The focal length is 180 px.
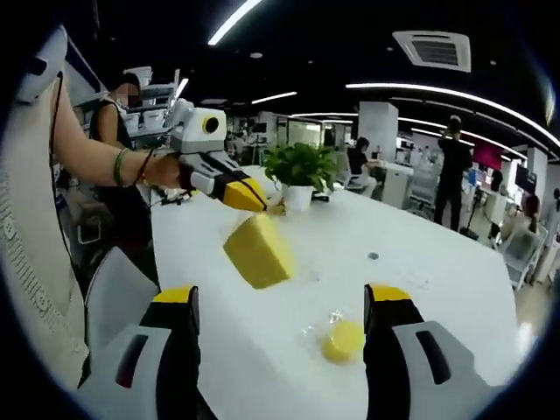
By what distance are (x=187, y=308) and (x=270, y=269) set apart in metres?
0.143

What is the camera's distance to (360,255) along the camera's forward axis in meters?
0.555

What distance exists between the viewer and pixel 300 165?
75.4 centimetres

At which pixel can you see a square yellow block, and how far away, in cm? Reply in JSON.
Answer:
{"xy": [258, 251], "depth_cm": 21.6}

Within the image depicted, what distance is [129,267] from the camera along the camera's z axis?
297 millimetres

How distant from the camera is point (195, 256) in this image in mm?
519

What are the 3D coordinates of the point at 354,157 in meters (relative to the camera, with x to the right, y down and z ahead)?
(1.215, -0.830, 2.824)

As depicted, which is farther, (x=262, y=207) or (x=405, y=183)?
(x=405, y=183)

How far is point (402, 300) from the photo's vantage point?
7.1 centimetres

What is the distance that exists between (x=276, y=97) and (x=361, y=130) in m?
2.833

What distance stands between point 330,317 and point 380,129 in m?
5.311

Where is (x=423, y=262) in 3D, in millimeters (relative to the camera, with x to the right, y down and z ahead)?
(501, 197, 486)

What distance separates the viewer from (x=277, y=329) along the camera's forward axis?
0.316m

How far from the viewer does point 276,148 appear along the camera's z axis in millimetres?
823

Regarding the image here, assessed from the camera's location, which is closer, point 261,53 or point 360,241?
point 360,241

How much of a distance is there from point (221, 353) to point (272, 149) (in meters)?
0.802

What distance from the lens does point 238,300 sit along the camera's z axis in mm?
383

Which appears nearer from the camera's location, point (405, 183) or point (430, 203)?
point (430, 203)

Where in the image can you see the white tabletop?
[437,271]
